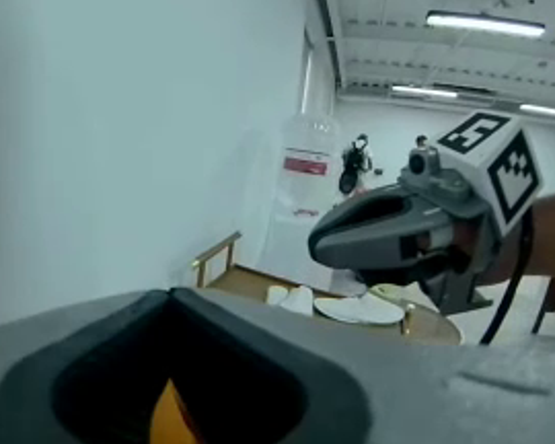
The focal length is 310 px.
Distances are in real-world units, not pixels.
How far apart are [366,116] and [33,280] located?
636.9 cm

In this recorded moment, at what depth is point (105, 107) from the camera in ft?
1.78

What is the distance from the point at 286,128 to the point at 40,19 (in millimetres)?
1229

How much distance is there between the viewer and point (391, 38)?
3.63 m

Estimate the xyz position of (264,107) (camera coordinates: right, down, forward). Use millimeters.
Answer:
(-51, -596, 1584)

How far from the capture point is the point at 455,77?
5.03 meters

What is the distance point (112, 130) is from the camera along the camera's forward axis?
580 mm

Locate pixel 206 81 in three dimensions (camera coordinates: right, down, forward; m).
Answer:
(-0.217, -0.461, 0.931)

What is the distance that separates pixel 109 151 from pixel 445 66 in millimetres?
5780

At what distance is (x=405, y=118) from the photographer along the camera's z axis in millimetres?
5913

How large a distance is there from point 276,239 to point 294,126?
54.1 cm

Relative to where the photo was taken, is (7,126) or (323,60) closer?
(7,126)

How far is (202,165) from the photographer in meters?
1.04

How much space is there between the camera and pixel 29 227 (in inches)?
17.38

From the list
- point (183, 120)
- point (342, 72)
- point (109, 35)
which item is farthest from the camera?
point (342, 72)

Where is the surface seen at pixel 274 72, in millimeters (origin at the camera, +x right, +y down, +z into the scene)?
(17, -834, 1655)

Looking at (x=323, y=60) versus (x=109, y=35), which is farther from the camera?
(x=323, y=60)

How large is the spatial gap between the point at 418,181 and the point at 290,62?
6.683ft

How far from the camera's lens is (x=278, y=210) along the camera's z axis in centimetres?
151.7

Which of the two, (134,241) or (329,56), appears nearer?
(134,241)

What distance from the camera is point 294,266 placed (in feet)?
5.07

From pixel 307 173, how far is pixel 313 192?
92 mm

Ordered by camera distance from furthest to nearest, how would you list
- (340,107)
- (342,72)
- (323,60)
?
1. (340,107)
2. (342,72)
3. (323,60)
